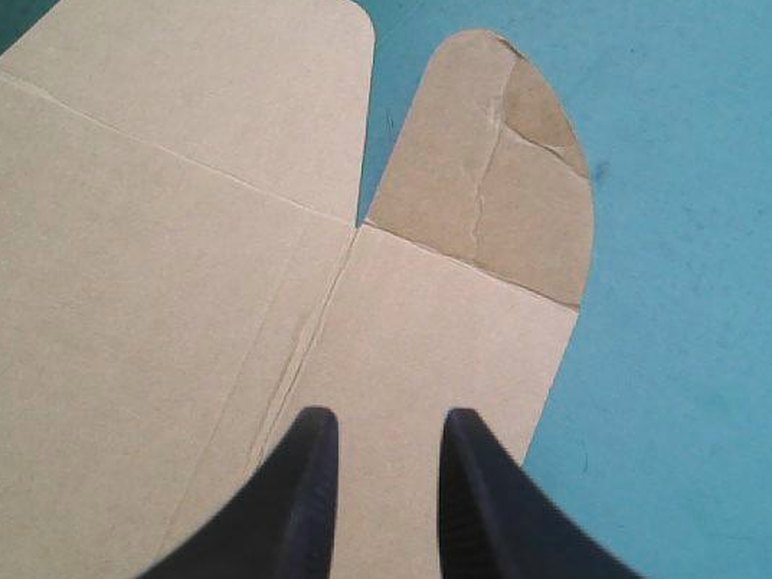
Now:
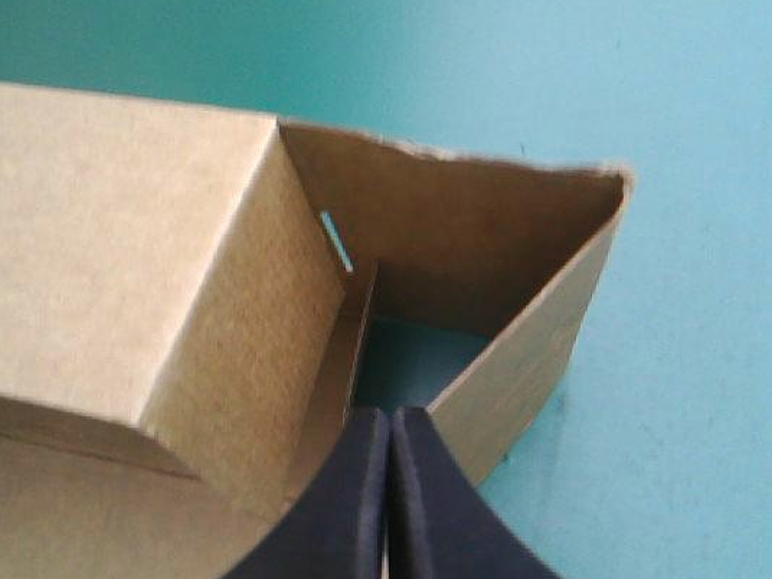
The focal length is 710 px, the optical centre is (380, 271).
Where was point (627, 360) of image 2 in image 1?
[683, 136]
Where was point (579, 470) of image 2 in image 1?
[606, 242]
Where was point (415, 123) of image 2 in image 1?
out of view
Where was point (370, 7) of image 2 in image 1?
out of view
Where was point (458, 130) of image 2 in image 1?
out of view
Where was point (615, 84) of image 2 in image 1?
out of view
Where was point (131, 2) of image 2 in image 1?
out of view
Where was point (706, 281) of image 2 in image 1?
out of view
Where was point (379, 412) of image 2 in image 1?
on the gripper
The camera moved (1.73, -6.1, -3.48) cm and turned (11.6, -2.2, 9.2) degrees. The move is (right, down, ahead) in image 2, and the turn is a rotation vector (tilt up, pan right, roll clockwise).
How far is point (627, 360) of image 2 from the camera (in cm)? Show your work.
In image 1: (683, 136)
Lens distortion: small
Corrected for the turn = (683, 136) rotated by (-11.6, 2.2, -9.2) degrees = (694, 231)
Shift in y = 231 - 360 = -129 px
Pixels from centre = 231 - 271 = -40 px
Depth = (focal length · move down - pixels from centre · move ahead) / shift = (710 · (-6.1) - (-40) · (-3.48)) / (-129) = (-4331 - 139.2) / (-129) = -4470.2 / (-129) = 34.7 cm
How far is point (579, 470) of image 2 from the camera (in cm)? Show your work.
In image 1: (606, 242)
Lens distortion: small
Corrected for the turn = (606, 242) rotated by (-11.6, 2.2, -9.2) degrees = (642, 348)
Shift in y = 348 - 470 = -122 px
Pixels from centre = 348 - 271 = 77 px
Depth = (focal length · move down - pixels from centre · move ahead) / shift = (710 · (-6.1) - 77 · (-3.48)) / (-122) = (-4331 - (-267.96)) / (-122) = -4063.04 / (-122) = 33.3 cm
